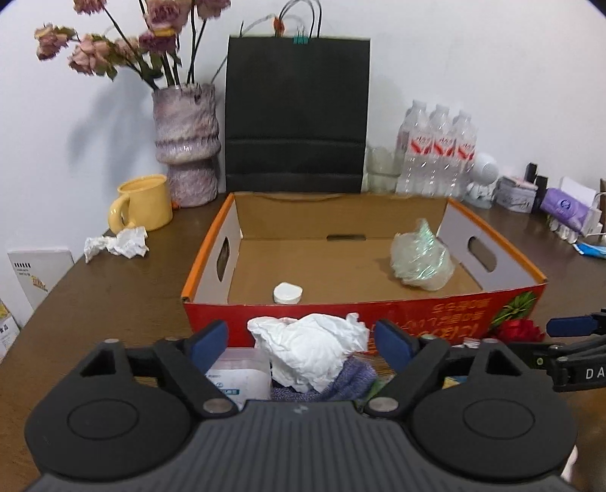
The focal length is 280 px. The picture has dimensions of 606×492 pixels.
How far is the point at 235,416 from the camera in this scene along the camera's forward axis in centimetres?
5.5

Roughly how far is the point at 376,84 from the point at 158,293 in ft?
1.90

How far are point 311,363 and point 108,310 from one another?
0.832 feet

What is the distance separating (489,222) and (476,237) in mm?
264

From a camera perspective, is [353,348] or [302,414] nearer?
[302,414]

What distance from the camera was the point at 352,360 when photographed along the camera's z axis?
0.595ft

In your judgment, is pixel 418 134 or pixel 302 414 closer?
pixel 302 414

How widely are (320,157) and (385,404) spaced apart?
1.586 feet

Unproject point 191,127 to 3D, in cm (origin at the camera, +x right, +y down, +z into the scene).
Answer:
(-19.7, -22.6, 44.4)

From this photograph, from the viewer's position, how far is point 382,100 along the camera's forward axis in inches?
21.47

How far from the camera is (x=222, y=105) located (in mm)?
522

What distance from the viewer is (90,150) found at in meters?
0.54

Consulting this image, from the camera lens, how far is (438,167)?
0.58 meters

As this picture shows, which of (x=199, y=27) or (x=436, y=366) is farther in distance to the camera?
(x=199, y=27)

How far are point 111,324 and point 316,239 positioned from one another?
29.6 centimetres

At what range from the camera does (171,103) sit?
41.2cm

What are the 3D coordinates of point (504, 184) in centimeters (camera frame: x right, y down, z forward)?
(55.6, -18.9, 61.6)

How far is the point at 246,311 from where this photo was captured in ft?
0.60

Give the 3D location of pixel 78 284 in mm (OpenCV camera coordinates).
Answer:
(-310, 43, 301)

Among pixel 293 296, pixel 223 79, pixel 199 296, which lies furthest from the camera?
pixel 223 79

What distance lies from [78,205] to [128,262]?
486 mm

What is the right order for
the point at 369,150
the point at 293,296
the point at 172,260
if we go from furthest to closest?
1. the point at 369,150
2. the point at 172,260
3. the point at 293,296

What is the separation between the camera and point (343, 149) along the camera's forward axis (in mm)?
487
